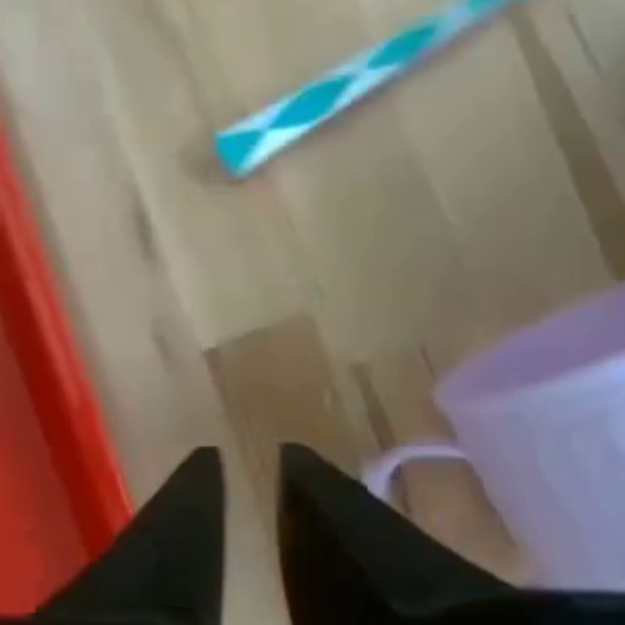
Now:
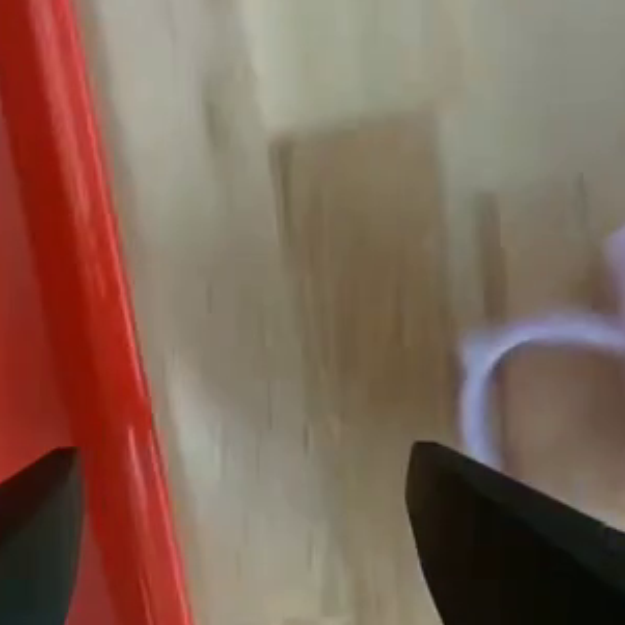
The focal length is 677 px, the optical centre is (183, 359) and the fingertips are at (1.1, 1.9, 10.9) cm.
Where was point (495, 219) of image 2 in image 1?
[368, 379]
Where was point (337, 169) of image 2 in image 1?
[253, 359]
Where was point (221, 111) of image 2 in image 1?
[166, 339]
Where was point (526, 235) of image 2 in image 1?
[392, 386]
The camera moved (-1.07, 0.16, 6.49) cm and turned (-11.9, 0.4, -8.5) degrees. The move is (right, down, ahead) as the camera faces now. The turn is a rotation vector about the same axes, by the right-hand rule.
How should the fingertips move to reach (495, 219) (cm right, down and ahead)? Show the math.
Match in image 1: (368, 379)
Lens distortion: small
With the camera's turn undone = (368, 379) rotated by (11.9, -0.4, 8.5) degrees = (370, 265)
Parallax in x = 370 − 495 = -125 px
Pixels from centre = 370 − 183 = 187 px
Depth = (focal length × move right − pixels from centre × move ahead) ÷ parallax = (677 × (-1.07) − 187 × 6.49) ÷ (-125) = (-724.39 − 1213.63) ÷ (-125) = -1938.02 ÷ (-125) = 15.5 cm
Right of the camera = (x − centre x) × depth ÷ focal length = (495 − 183) × 15.5 ÷ 677 = 7.1 cm
Down from the camera = (y − centre y) × depth ÷ focal length = (219 − 359) × 15.5 ÷ 677 = -3.2 cm
From the fingertips = (right, down, depth) − fingertips = (7.1, -3.2, 15.5) − (1.1, 1.9, 10.9) = (6.0, -5.1, 4.6) cm
Would the fingertips close on that exact spot? no
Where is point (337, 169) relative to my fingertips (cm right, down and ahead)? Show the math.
Match in image 1: (253, 359)
Lens distortion: small
With the camera's turn undone = (253, 359) rotated by (11.9, -0.4, 8.5) degrees = (259, 227)
Parallax in x = 259 − 337 = -78 px
Pixels from centre = 259 − 183 = 76 px
Depth = (focal length × move right − pixels from centre × move ahead) ÷ parallax = (677 × (-1.07) − 76 × 6.49) ÷ (-78) = (-724.39 − 493.24) ÷ (-78) = -1217.63 ÷ (-78) = 15.6 cm
Right of the camera = (x − centre x) × depth ÷ focal length = (337 − 183) × 15.6 ÷ 677 = 3.5 cm
Down from the camera = (y − centre y) × depth ÷ focal length = (169 − 359) × 15.6 ÷ 677 = -4.4 cm
From the fingertips = (right, down, depth) − fingertips = (3.5, -4.4, 15.6) − (1.1, 1.9, 10.9) = (2.4, -6.3, 4.7) cm
Would the fingertips close on that exact spot? no
